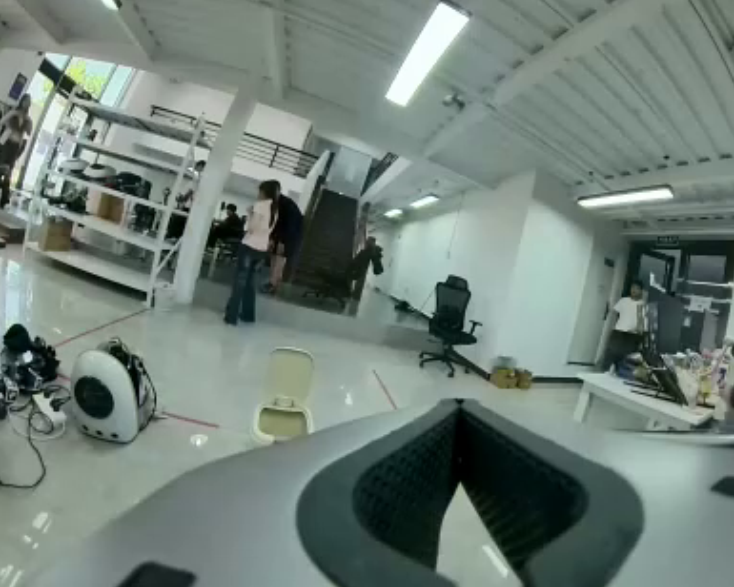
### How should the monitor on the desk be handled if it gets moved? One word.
Carefully

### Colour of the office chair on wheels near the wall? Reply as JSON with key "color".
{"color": "black"}

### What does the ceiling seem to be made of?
It looks like corrugated metal sheeting painted white.

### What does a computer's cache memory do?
Stores frequently used data for fast access

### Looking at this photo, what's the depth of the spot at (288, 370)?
1.14 m.

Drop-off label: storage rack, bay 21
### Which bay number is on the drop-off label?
The label says bay 21.

